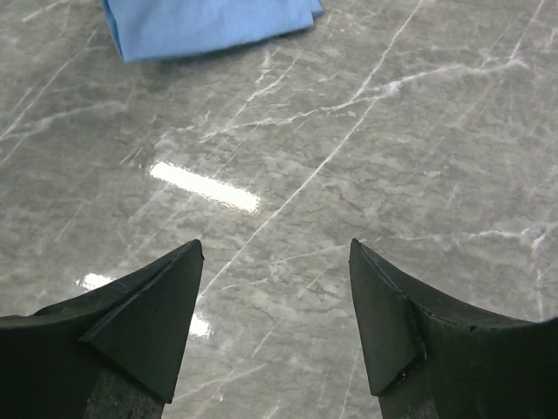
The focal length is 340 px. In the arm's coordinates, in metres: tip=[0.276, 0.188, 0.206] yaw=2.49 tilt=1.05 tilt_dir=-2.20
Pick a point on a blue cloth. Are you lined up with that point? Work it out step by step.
Blue cloth: pixel (150, 30)
Going straight down, the gripper lands at: (290, 261)
Gap right in the picture ≈ -0.134 m
Gap up in the picture ≈ 0.221 m
Picture right, in the arm's axes = (cos(yaw), sin(yaw)) = (cos(2.49), sin(2.49)) = (-0.795, 0.606)
Picture up, in the arm's axes = (-sin(yaw), cos(yaw)) = (-0.606, -0.795)
Move = gap right * picture right + gap up * picture up = -0.134 * (-0.795, 0.606) + 0.221 * (-0.606, -0.795) = (-0.027, -0.257) m
Goal = tip + move = (0.276, 0.188) + (-0.027, -0.257) = (0.249, -0.069) m
Length of the move = sqrt((-0.027)^2 + (-0.257)^2) = 0.258 m
Lined up (within 0.02 m)? 0.258 >= 0.02, so no
